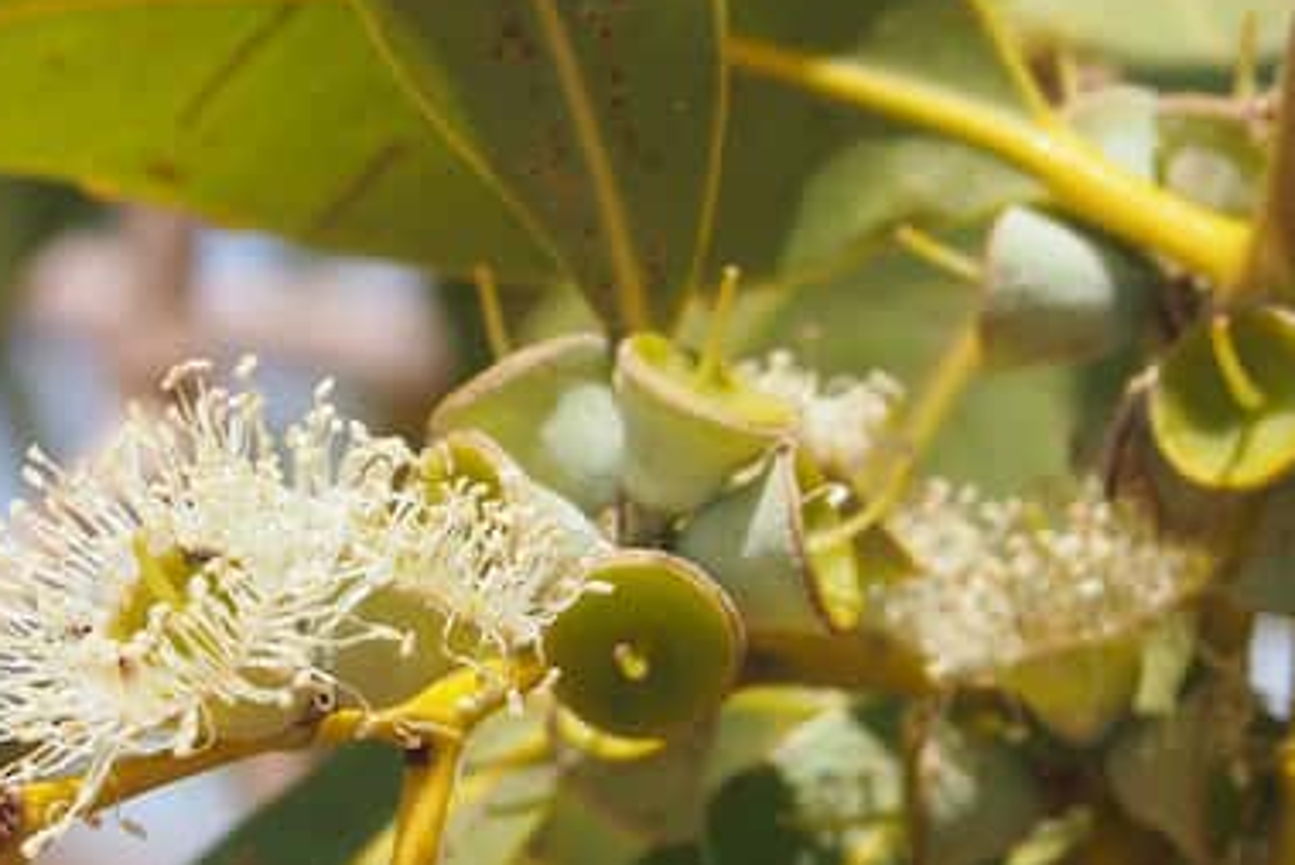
- Measure longest side of the yellow branch at pixel 1023,152. (Unit: centimeters) Number only.
= 2.8
